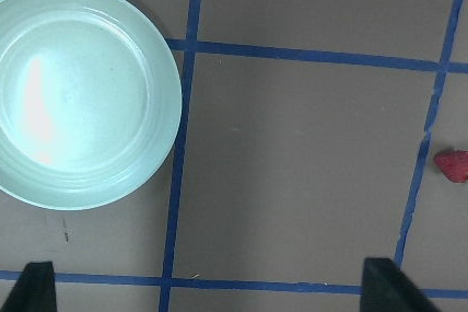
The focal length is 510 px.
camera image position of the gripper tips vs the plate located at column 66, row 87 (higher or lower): Lower.
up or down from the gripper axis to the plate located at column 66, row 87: Up.
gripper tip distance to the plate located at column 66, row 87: 32.8 centimetres.
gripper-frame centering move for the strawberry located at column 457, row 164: 25.2 centimetres right, then 4.5 centimetres down.
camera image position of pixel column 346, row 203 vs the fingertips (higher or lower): Higher.
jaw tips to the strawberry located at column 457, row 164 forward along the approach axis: 32.6 centimetres.
